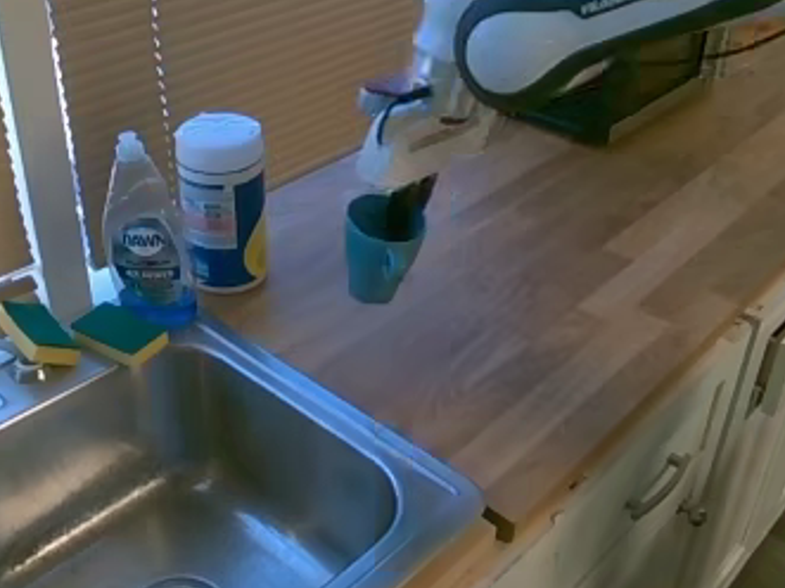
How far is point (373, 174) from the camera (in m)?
0.904
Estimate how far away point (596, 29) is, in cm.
72.8
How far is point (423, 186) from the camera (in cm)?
98.8
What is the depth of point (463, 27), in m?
0.787
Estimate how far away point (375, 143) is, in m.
0.896
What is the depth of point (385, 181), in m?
0.901
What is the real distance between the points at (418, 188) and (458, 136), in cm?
6.7
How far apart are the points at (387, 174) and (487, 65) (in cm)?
16.6
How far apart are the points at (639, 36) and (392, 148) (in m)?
0.250
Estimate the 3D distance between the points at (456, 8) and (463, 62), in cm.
10.2
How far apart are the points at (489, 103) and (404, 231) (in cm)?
24.7
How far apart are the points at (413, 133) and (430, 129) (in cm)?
3.1
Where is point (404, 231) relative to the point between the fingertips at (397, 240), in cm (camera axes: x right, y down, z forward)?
0.5, -1.0, -2.3
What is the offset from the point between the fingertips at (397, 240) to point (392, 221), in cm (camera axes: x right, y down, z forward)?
-0.7, -2.0, -1.7
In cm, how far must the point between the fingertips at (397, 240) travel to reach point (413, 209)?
5.0
